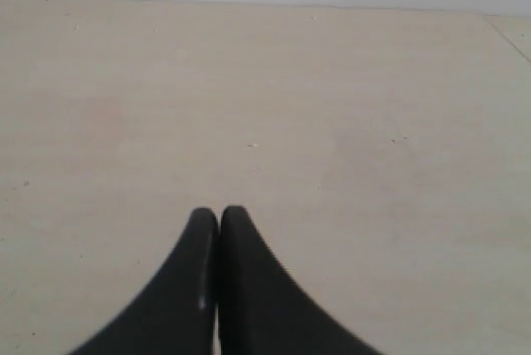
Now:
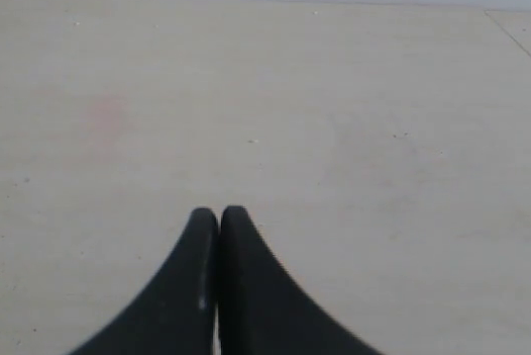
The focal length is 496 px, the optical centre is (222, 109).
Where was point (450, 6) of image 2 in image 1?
[449, 11]
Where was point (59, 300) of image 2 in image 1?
[57, 304]
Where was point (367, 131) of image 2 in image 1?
[366, 136]
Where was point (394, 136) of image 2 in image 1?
[392, 140]
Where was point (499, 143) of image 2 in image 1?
[497, 148]
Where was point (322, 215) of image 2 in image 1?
[321, 220]
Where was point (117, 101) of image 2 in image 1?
[117, 105]
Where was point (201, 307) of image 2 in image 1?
on the gripper
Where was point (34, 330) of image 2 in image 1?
[33, 334]
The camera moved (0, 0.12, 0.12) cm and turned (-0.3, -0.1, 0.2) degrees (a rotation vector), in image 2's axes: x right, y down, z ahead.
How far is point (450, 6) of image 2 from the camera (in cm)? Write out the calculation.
Match in image 1: (449, 11)
Lens distortion: small
With the camera's turn undone = (449, 11) rotated by (0.3, 0.1, -0.2) degrees = (450, 7)
Parallax in y = 7 - 6 = 1 px, too small to triangulate
Estimated depth ≈ 68.3 cm
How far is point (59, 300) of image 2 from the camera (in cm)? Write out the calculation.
Match in image 1: (57, 304)
Lens distortion: small
With the camera's turn undone = (57, 304) rotated by (0.3, 0.1, -0.2) degrees = (59, 301)
Parallax in y = 301 - 300 = 1 px, too small to triangulate
Estimated depth ≈ 30.1 cm
